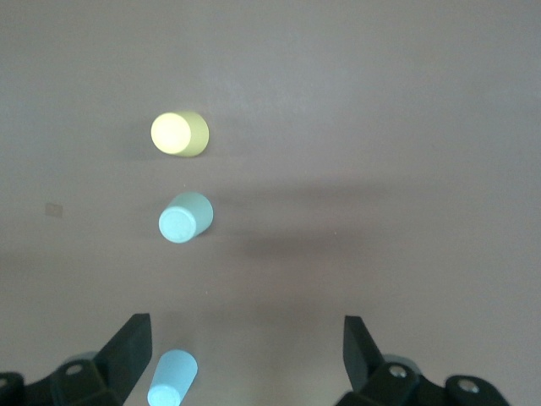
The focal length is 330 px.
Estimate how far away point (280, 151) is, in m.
0.542
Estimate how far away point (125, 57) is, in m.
0.515
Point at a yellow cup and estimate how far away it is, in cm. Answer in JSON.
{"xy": [179, 134], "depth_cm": 45.8}
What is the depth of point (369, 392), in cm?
9.8
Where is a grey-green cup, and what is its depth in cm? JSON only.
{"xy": [185, 217], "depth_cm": 48.0}
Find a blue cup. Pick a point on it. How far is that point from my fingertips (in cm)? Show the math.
Where the fingertips would meet: pixel (251, 323), depth ≈ 16.4 cm
Blue cup: pixel (172, 378), depth ≈ 55.6 cm
Forward = object depth - fingertip depth = 55.6 - 16.4 = 39.2 cm
Right of the fingertips ≈ -16.1 cm
Down from the fingertips ≈ 23.8 cm
Total distance = √(forward² + right² + down²) = √(39.2² + (-16.1)² + 23.8²) = 48.6 cm
